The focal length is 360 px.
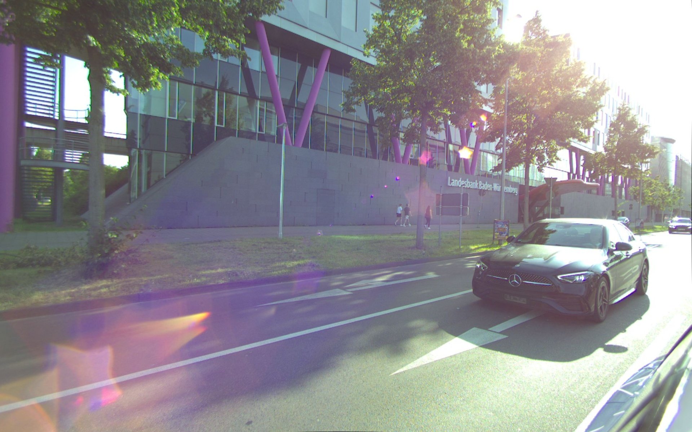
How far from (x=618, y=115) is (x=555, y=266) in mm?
37865

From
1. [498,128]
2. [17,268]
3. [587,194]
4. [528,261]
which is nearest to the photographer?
[528,261]

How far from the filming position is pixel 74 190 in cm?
3493

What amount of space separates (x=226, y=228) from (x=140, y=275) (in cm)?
1170

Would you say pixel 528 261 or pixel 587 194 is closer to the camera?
pixel 528 261

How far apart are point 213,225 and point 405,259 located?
12.5 metres

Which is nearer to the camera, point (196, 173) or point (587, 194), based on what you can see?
point (196, 173)

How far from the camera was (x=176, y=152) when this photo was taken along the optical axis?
20.5 meters

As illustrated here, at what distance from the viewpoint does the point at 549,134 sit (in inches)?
781

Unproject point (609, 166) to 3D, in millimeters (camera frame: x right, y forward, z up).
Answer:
(24973, 33298, 4074)

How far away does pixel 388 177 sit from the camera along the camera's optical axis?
28.3m

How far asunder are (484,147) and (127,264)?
126ft

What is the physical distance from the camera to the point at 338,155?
24.9 meters

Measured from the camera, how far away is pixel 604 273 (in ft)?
16.4

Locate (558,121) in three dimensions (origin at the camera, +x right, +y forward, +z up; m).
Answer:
(10.40, 17.11, 4.17)

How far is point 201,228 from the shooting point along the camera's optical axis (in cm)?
1831

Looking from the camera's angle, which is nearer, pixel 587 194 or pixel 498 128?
pixel 498 128

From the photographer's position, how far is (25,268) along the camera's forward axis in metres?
7.65

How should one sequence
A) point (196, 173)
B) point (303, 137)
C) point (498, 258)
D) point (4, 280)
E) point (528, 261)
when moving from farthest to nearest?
point (303, 137) → point (196, 173) → point (4, 280) → point (498, 258) → point (528, 261)

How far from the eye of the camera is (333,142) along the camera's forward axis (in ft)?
88.6

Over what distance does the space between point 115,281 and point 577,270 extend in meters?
7.81

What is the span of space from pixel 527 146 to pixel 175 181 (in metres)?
18.9

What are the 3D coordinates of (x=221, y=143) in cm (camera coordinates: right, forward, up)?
(-656, 1957, 362)
